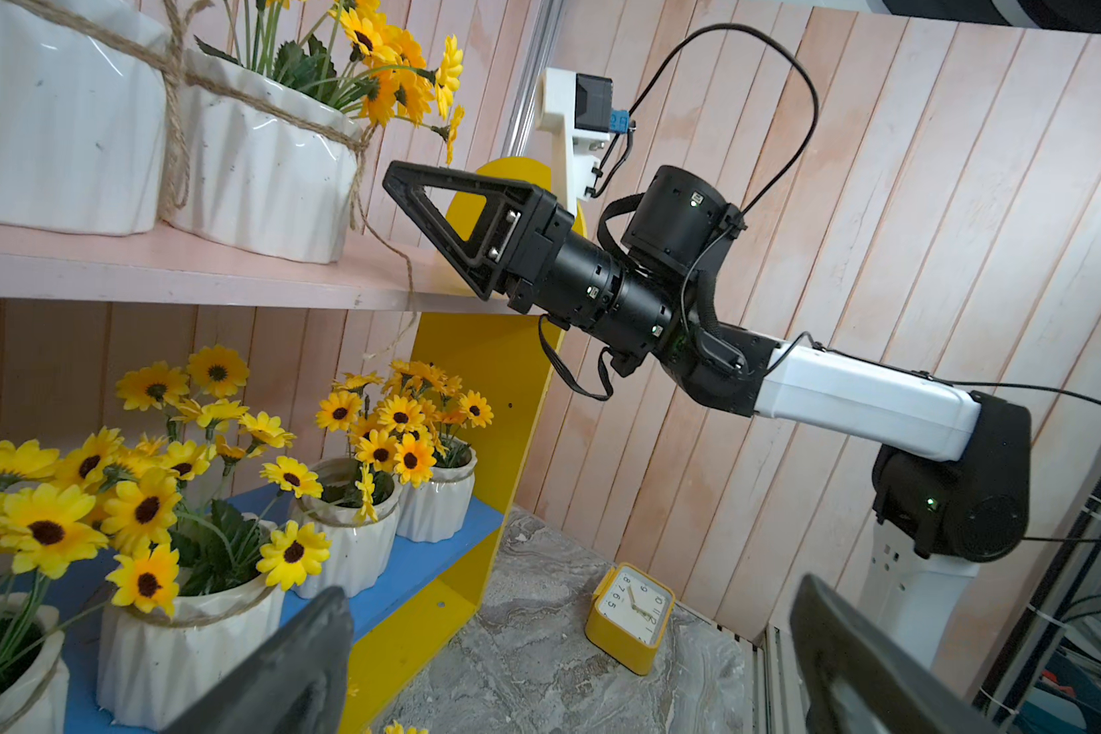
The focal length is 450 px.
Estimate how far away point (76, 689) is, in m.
0.259
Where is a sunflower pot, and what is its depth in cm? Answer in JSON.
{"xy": [54, 105], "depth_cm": 14.7}
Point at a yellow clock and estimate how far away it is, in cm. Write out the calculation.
Position in the image: (629, 613)
Edges: (607, 653), (654, 580)
Size in pixels = √((654 - 607)² + (653 - 580)²) = 87 px
True size ≈ 12.9 cm
Depth = focal length · true size / size in pixels = 450 · 12.9 / 87 = 66.7 cm
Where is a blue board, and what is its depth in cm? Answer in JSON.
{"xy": [421, 561], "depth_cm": 44.1}
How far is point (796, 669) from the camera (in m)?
0.672
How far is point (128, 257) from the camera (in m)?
0.161
